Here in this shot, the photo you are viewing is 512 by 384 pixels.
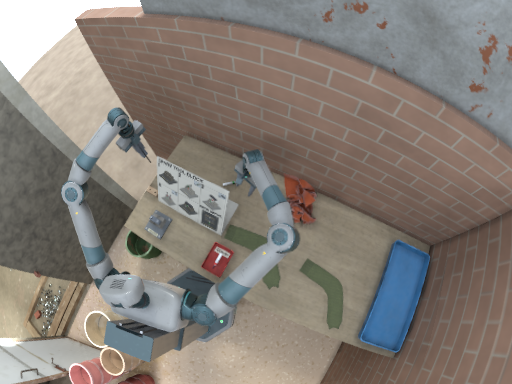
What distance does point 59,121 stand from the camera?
2.79m

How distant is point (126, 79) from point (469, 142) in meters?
1.66

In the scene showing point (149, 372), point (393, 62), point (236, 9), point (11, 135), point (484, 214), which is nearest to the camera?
point (393, 62)

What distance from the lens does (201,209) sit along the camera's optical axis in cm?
120.9

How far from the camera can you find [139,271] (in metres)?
2.00

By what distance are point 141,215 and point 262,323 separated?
4.215ft

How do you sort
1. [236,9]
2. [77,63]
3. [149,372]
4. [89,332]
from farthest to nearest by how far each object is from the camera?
[77,63] → [149,372] → [89,332] → [236,9]

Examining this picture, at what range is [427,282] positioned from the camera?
1.06m

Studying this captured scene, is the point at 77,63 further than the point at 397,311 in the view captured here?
Yes

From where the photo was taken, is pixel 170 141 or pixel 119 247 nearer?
pixel 170 141

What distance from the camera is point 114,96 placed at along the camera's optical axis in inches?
113.67

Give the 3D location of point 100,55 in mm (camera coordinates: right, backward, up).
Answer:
(-907, -1095, 796)

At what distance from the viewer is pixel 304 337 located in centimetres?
177.0

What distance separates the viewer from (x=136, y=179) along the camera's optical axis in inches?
93.07

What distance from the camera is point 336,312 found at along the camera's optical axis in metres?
1.08

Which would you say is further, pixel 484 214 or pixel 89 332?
pixel 89 332

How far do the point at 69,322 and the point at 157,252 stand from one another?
4.394 feet

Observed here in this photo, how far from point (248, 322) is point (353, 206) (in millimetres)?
1274

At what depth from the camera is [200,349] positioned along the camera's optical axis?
1739mm

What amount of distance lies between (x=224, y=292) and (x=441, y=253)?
44.81 inches

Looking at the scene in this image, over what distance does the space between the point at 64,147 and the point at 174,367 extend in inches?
74.84

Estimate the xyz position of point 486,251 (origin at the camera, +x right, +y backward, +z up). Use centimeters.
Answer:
(96.7, -70.0, -25.0)

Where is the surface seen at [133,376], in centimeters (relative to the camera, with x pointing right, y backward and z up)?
(-100.2, -146.0, -151.0)
